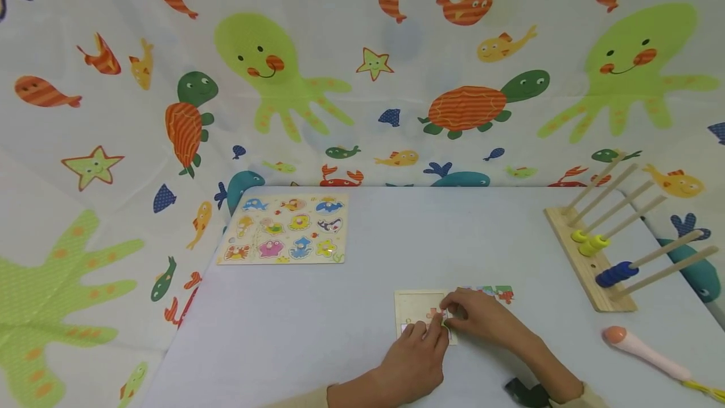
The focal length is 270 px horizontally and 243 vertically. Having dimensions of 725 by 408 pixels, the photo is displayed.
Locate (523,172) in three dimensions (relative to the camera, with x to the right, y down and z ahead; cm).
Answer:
(40.8, -8.7, 66.3)

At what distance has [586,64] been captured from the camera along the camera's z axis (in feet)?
1.432

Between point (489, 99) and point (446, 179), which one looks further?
point (446, 179)

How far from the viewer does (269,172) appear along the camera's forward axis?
74.2cm

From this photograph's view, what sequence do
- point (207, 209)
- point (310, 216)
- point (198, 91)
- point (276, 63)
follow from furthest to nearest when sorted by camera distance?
point (310, 216) > point (207, 209) > point (198, 91) > point (276, 63)

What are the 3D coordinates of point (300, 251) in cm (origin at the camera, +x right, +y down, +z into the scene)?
(-14.1, 12.1, 61.6)

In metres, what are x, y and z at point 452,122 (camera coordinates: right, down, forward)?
(0.187, -0.189, 0.550)

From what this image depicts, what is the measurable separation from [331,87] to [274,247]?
15.97 inches

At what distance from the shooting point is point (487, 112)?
1.741ft

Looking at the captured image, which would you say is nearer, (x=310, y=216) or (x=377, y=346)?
(x=377, y=346)

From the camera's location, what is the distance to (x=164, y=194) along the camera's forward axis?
45.3 centimetres

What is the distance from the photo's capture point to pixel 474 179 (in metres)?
0.702

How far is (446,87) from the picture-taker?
486 millimetres

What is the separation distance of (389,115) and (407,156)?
13.2 centimetres

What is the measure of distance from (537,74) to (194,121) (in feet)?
2.165

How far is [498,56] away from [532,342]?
50.2 centimetres

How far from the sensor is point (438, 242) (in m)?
0.596

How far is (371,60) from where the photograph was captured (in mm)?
456

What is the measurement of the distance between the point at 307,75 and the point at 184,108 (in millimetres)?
254

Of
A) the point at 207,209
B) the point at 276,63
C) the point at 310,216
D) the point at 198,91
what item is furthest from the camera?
the point at 310,216

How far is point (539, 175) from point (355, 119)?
1.602 ft

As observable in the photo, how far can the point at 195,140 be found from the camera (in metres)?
0.565

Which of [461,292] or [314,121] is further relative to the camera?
[314,121]
